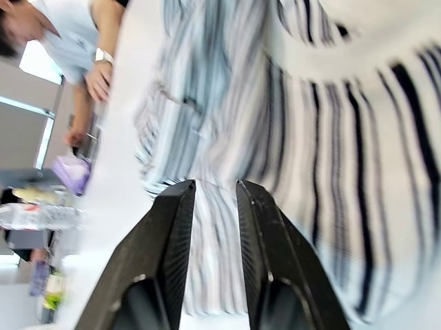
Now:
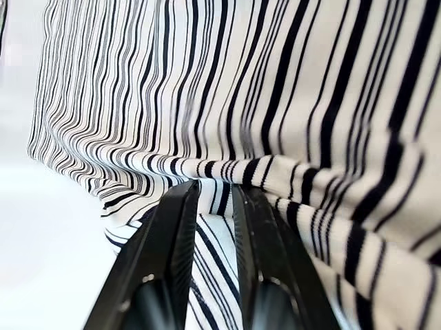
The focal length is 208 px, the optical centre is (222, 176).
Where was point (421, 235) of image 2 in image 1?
out of view
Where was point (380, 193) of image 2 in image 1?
moved
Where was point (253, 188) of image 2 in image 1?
on the gripper
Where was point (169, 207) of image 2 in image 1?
on the gripper
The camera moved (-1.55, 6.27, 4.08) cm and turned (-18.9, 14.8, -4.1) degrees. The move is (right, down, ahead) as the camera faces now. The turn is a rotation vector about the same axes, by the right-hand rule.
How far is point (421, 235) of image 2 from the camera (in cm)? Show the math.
In image 1: out of view, so can't triangulate
Depth by eye ≈ 7.1 cm
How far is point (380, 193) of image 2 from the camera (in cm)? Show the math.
In image 1: it moved, so can't triangulate
Depth by eye ≈ 7.5 cm
